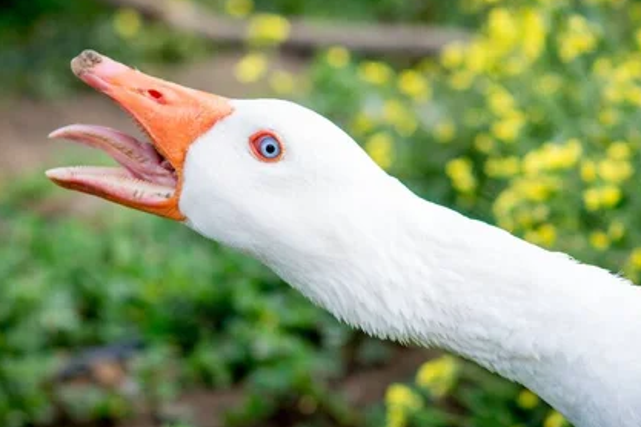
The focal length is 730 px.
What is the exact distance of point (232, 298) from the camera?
3.81 meters

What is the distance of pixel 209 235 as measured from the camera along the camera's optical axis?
1.82 metres

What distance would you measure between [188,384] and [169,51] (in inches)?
162

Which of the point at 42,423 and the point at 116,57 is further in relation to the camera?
the point at 116,57

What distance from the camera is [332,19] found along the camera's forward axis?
7.25 m

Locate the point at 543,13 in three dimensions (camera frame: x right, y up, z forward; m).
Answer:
(1.22, 1.10, 3.96)

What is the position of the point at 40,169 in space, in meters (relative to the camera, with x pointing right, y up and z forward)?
(-2.00, 0.31, 5.29)

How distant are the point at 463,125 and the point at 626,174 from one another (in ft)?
4.34

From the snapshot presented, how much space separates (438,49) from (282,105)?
15.5ft

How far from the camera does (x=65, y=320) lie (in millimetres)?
3671

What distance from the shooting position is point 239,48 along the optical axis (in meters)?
6.85

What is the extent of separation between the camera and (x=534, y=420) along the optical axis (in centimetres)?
262

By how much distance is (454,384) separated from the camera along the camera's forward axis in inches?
122

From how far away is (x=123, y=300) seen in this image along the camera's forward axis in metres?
3.88

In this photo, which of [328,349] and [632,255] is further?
[328,349]

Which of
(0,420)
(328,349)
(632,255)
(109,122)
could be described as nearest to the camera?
(632,255)

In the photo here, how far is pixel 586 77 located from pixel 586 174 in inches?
42.2

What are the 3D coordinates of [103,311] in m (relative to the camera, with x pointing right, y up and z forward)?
(-1.13, -0.51, 3.87)

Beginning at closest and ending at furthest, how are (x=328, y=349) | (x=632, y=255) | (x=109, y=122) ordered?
(x=632, y=255)
(x=328, y=349)
(x=109, y=122)

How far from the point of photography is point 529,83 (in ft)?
11.8

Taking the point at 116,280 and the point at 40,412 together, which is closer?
the point at 40,412

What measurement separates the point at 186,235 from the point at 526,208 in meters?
2.27

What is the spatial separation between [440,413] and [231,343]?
4.10ft
